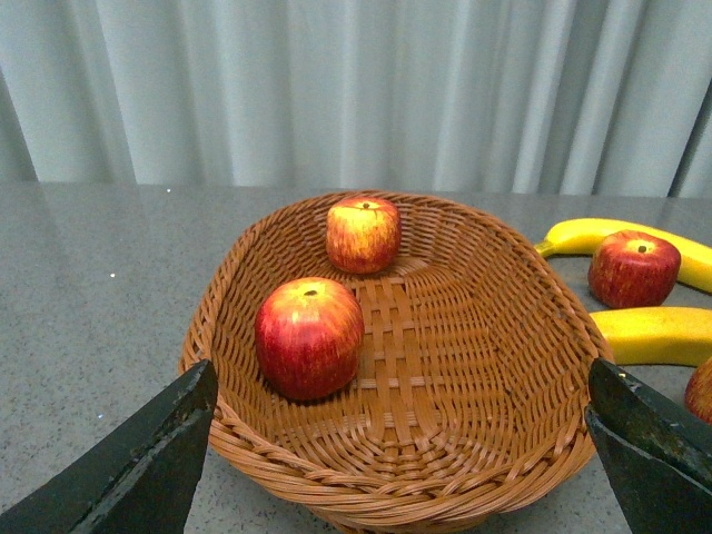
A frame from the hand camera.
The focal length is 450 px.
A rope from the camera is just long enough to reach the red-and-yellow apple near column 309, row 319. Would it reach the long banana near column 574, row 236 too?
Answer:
No
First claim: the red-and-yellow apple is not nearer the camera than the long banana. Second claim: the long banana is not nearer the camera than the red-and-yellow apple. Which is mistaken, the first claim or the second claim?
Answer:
The first claim
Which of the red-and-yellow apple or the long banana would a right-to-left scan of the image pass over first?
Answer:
The long banana
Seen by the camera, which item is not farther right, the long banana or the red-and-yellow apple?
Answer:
The red-and-yellow apple
